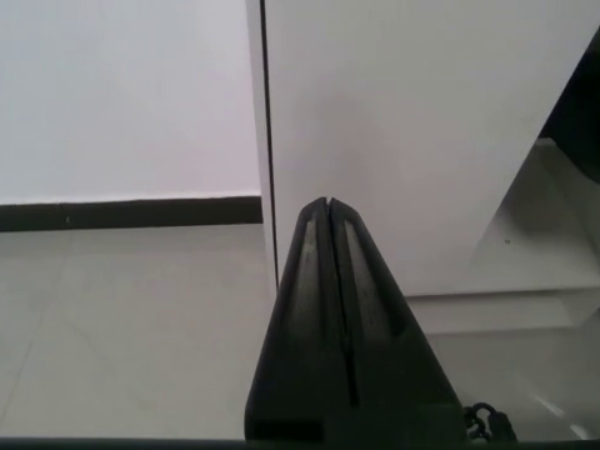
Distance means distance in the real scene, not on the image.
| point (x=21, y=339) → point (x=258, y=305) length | 37.9 cm |
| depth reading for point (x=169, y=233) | 75.0 cm |
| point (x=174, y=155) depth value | 66.2 cm |
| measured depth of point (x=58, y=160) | 65.1 cm |
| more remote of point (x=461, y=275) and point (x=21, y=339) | Point (x=21, y=339) |
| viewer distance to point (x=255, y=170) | 69.6 cm |
